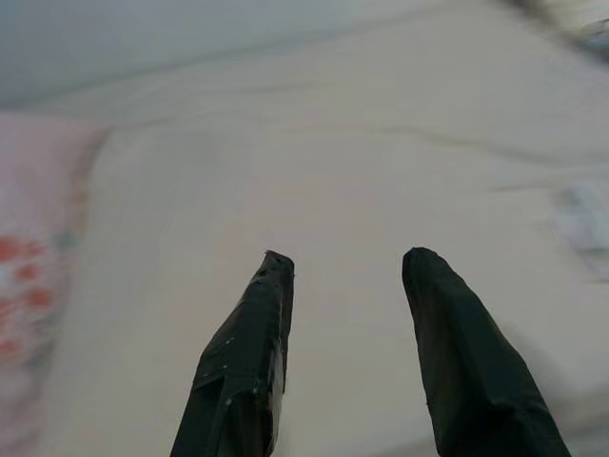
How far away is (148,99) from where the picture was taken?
0.806 metres

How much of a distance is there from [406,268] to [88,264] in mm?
534

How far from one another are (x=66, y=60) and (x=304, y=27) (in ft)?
1.718

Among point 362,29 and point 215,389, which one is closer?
point 215,389

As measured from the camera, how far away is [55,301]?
46.6 centimetres

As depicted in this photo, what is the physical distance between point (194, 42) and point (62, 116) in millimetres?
321

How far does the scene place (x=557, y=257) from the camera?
1.496 feet

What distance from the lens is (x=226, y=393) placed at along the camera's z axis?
6.0 centimetres

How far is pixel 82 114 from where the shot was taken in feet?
2.630

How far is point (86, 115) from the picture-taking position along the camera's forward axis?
2.619ft

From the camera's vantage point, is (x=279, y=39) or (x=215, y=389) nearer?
(x=215, y=389)

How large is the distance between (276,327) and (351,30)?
3.153 ft

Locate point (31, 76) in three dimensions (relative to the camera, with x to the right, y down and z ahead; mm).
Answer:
(-601, -325, 835)

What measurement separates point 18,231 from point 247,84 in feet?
1.661

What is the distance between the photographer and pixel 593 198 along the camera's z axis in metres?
0.505

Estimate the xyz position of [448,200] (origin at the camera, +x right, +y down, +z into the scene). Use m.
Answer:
(0.190, -0.036, 0.530)

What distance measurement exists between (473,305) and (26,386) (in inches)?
18.27

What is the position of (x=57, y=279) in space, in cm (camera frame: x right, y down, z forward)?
(-31.6, 6.6, 48.4)

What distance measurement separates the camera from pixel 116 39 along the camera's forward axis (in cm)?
82.4

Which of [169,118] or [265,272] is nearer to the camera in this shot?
[265,272]

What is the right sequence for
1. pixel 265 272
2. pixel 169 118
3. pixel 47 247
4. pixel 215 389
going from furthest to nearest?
pixel 169 118 > pixel 47 247 > pixel 265 272 > pixel 215 389

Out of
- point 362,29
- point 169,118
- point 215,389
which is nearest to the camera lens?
point 215,389

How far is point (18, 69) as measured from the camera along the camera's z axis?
82.3 cm
